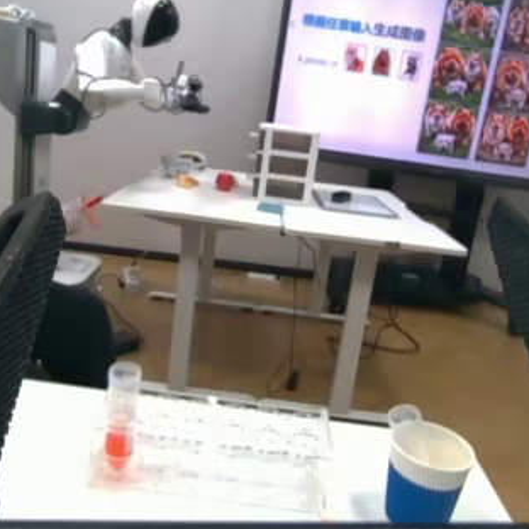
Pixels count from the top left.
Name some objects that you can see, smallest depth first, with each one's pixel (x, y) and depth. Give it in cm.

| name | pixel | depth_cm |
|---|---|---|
| plastic tube with red liquid | [124, 377] | 52.4 |
| blue paper cup | [431, 465] | 52.7 |

